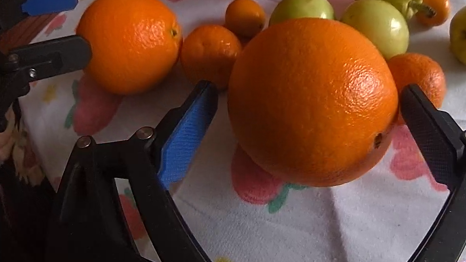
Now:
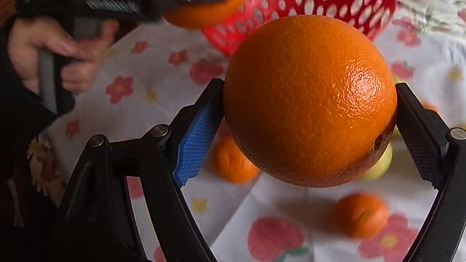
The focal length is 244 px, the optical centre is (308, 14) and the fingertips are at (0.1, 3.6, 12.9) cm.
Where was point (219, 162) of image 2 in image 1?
[189, 54]
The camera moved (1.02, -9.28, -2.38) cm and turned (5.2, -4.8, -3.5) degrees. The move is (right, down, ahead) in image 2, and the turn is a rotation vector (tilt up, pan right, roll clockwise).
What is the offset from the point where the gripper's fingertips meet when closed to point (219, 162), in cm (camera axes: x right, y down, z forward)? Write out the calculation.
In image 1: (189, 54)
Lens distortion: too large to triangulate
Depth by eye ≈ 17.1 cm
Right of the camera ≈ -7.7 cm
Down from the camera ≈ 12.7 cm
From the fingertips = (right, down, depth) - fingertips = (-7.7, 12.7, 17.1) - (0.1, 3.6, 12.9) = (-7.8, 9.1, 4.2) cm
Between the fingers? no
